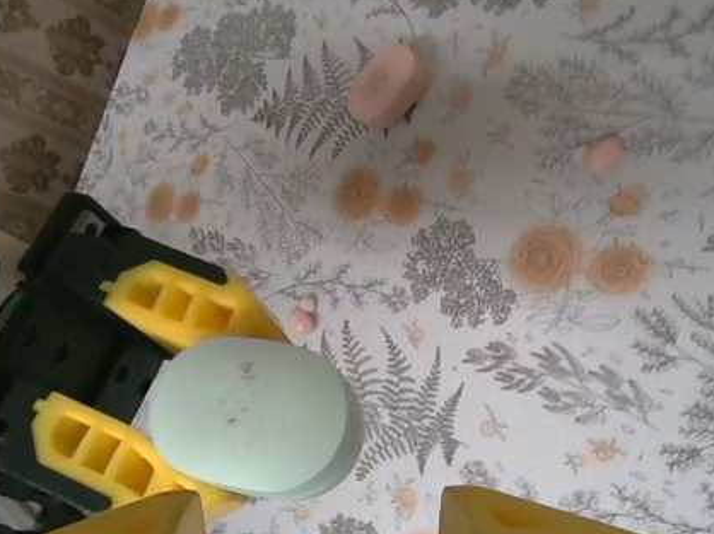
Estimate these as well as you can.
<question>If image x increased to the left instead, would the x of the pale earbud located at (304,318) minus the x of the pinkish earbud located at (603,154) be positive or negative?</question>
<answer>positive</answer>
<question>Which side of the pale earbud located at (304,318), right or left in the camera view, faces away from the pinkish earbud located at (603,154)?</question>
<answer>left</answer>
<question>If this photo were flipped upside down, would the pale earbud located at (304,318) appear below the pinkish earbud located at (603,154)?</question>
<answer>no</answer>
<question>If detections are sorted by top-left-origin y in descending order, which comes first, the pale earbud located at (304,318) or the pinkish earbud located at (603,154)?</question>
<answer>the pale earbud</answer>
